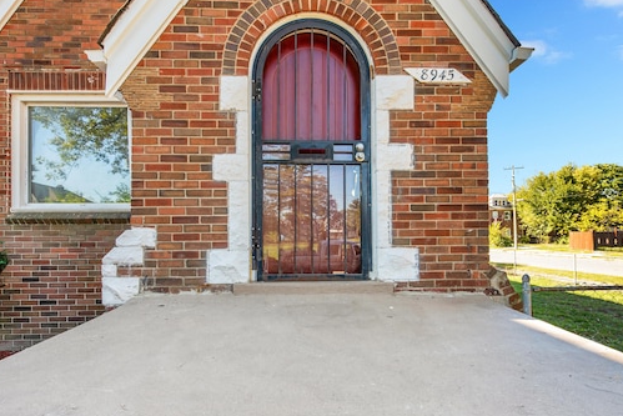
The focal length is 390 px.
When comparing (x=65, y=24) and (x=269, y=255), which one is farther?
(x=65, y=24)

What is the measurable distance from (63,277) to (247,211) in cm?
284

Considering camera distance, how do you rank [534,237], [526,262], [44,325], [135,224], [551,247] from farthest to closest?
[534,237]
[551,247]
[526,262]
[44,325]
[135,224]

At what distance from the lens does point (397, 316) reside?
10.3 ft

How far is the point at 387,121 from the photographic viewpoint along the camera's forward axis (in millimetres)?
4002

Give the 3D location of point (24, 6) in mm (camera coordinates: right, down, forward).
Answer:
(-3661, -2550, 5070)

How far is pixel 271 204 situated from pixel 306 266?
758 millimetres

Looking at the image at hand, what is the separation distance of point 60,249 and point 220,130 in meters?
2.80

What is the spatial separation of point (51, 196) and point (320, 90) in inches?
153

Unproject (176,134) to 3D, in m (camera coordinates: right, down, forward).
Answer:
(-1.34, -0.73, 3.91)

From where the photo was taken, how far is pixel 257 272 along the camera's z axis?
3970 millimetres

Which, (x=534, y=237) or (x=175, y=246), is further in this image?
(x=534, y=237)

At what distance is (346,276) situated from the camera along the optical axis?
160 inches

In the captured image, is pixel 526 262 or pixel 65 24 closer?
pixel 65 24

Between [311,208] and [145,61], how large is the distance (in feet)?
7.22

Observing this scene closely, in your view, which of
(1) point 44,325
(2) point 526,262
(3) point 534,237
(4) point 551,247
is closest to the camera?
(1) point 44,325

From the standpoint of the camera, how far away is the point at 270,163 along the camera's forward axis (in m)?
4.12

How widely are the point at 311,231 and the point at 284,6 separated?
7.52 feet

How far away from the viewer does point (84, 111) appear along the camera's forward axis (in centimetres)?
531

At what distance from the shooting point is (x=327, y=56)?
4.25 metres

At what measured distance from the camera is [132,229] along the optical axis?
3.79m

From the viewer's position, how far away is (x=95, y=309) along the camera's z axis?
486 cm

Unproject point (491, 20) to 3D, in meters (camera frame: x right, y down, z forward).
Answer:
(1.77, -1.83, 3.99)
